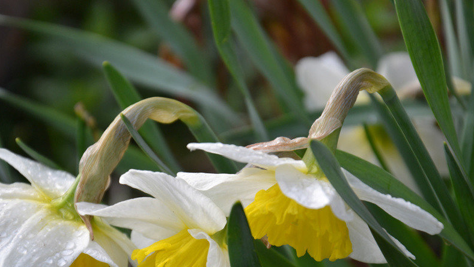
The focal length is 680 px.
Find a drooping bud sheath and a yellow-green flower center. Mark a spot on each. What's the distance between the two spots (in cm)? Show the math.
Drooping bud sheath: at (331, 111), depth ~ 21.5 cm
Yellow-green flower center: at (298, 225), depth ~ 21.9 cm
Gap in the image plane ~ 3.7 cm
Depth gap = 21.9 - 21.5 = 0.4 cm
Distance = sqrt(gap in the image plane**2 + depth gap**2) = sqrt(3.7**2 + 0.4**2) = 3.7 cm
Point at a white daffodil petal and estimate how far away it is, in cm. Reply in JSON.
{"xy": [245, 154], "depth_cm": 19.7}
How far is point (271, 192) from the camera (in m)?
0.220
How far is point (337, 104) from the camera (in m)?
0.216
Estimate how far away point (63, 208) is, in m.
0.234
